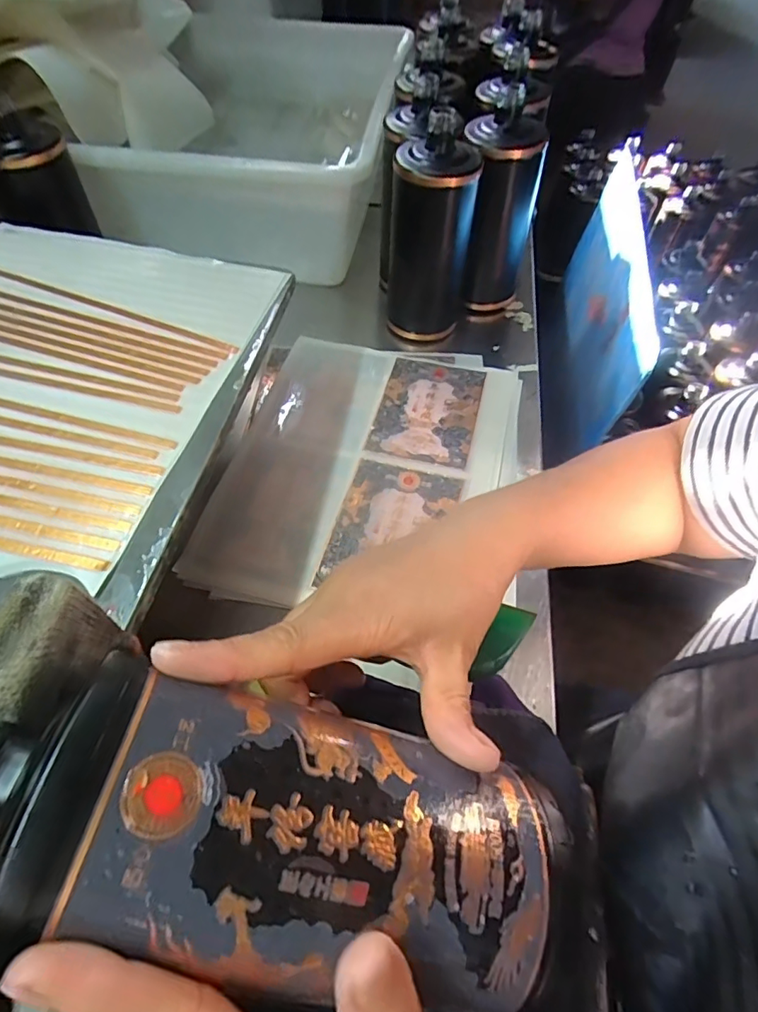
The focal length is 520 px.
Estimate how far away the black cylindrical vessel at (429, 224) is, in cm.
53.3
